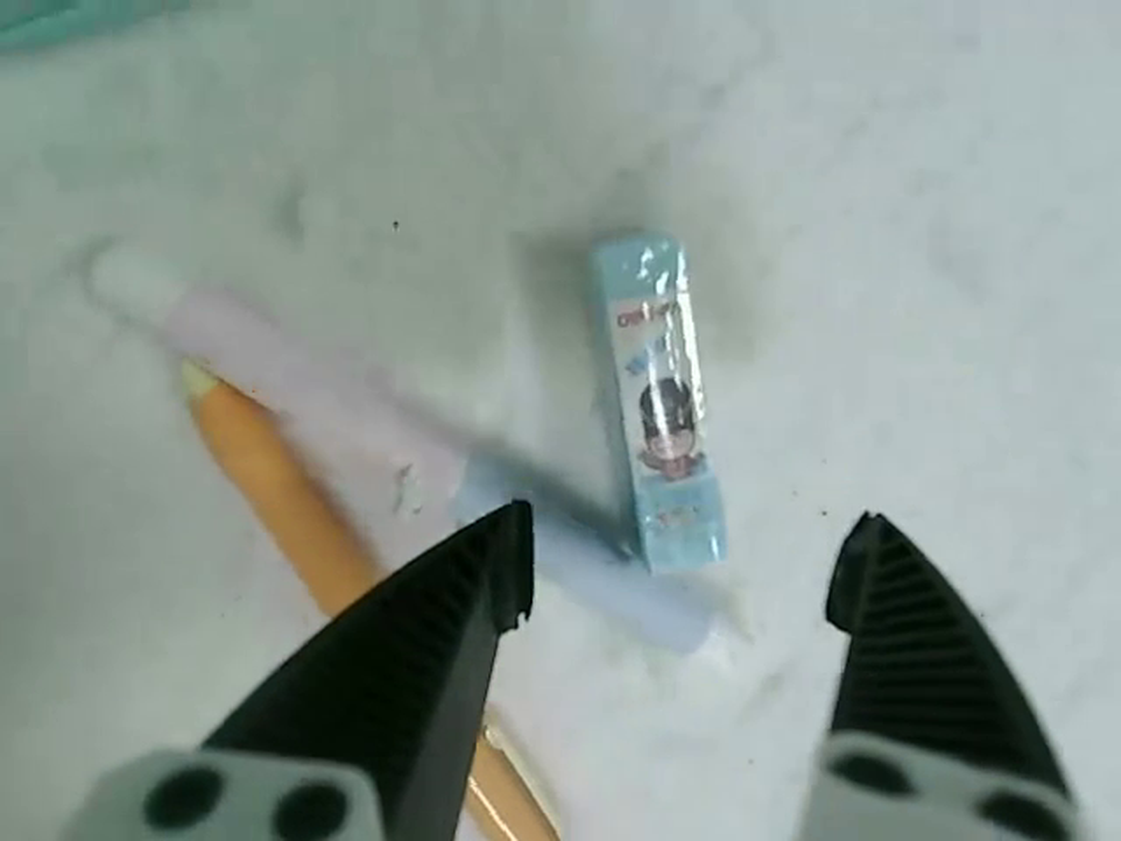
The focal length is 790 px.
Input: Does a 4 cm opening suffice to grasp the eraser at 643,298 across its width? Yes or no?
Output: Yes
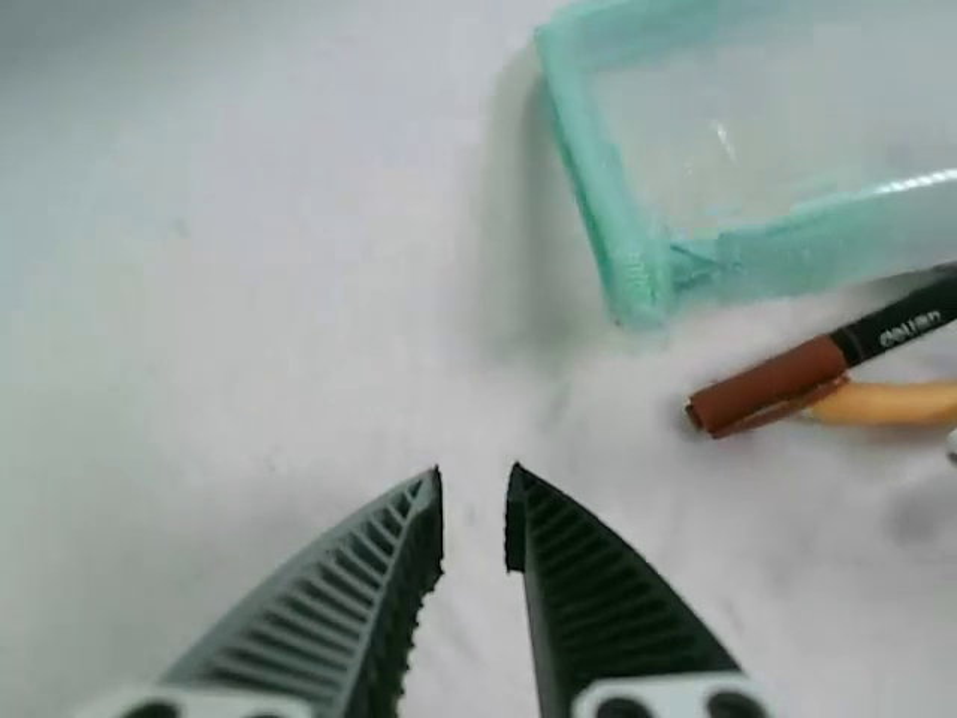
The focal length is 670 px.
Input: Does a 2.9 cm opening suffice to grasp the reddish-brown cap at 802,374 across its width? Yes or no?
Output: Yes
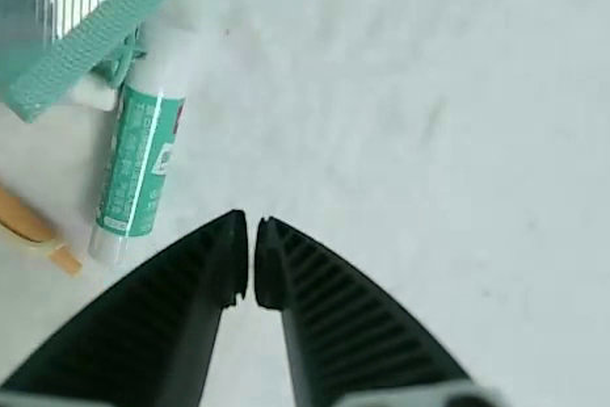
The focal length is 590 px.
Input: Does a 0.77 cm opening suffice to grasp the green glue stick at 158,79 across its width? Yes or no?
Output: No
